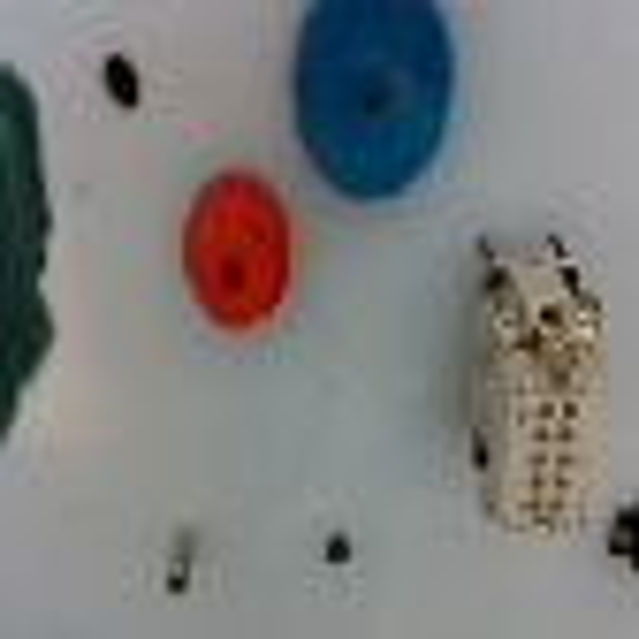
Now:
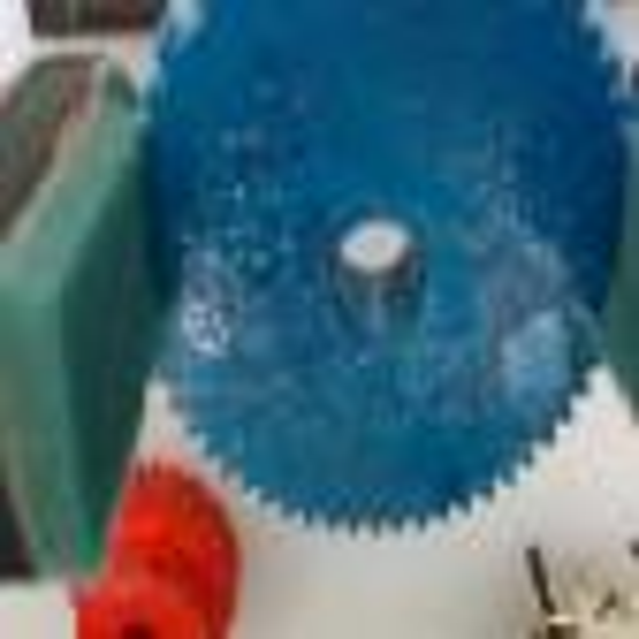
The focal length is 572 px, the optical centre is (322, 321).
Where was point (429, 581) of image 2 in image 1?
out of view
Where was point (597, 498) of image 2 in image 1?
out of view
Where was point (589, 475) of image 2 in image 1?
out of view
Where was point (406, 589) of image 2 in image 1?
out of view
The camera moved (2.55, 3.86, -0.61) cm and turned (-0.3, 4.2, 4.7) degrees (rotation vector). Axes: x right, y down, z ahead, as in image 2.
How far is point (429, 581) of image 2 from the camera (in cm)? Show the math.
Same point in image 1: out of view, so can't triangulate
Depth by eye ≈ 38.9 cm
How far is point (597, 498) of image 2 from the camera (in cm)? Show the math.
Same point in image 1: out of view, so can't triangulate
Depth by eye ≈ 37.8 cm
